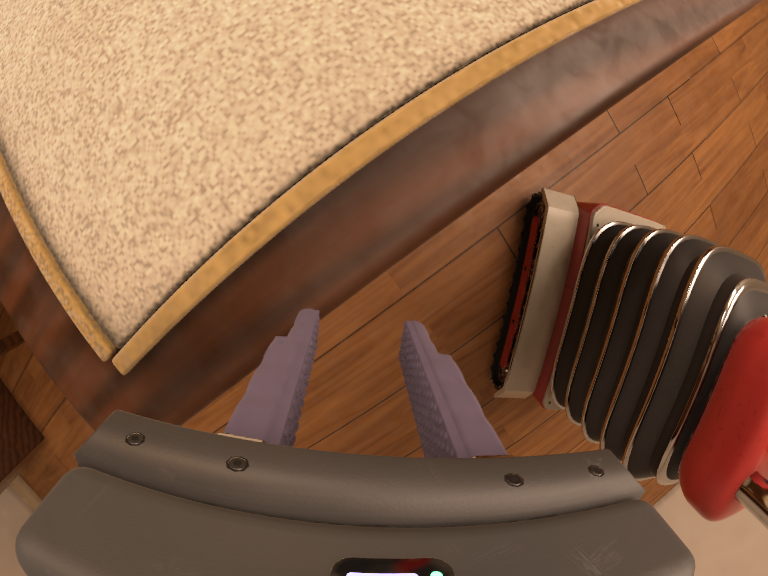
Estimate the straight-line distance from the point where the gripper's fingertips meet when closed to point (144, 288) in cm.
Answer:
14.9

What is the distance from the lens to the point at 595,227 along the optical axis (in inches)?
31.56

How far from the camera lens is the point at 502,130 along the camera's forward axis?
0.690ft

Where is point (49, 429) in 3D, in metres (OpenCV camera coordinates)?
(-1.536, 0.650, 1.078)

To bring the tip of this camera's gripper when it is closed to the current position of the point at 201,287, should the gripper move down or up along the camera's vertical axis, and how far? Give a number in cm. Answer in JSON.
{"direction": "up", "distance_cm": 2.7}

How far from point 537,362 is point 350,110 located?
3.080ft

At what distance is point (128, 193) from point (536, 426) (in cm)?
136.9

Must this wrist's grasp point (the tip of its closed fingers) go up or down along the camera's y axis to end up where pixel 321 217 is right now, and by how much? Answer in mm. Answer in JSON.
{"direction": "up", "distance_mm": 70}

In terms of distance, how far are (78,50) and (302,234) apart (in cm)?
23.2

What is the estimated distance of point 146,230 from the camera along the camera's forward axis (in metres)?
0.198

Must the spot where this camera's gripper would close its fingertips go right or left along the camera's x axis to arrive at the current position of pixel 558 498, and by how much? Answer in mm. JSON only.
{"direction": "right", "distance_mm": 51}

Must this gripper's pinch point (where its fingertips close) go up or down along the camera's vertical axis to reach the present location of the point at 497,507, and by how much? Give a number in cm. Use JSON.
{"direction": "down", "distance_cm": 1.7}

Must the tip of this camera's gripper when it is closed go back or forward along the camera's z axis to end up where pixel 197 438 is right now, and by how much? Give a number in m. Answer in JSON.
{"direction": "back", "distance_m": 0.139}

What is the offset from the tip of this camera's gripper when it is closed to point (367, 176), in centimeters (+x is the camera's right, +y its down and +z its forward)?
(0.4, -9.4, 0.6)

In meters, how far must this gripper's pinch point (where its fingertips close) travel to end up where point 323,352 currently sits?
0.888

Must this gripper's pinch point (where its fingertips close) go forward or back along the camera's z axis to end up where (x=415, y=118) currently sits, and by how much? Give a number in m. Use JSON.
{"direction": "back", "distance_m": 0.023}

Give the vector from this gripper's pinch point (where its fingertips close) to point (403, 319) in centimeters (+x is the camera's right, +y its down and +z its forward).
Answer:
(7.0, 6.5, 84.8)

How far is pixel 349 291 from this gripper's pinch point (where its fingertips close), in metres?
0.037

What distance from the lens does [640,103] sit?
930mm

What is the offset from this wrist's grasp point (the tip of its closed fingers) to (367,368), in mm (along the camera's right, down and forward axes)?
(-36, 217, 879)
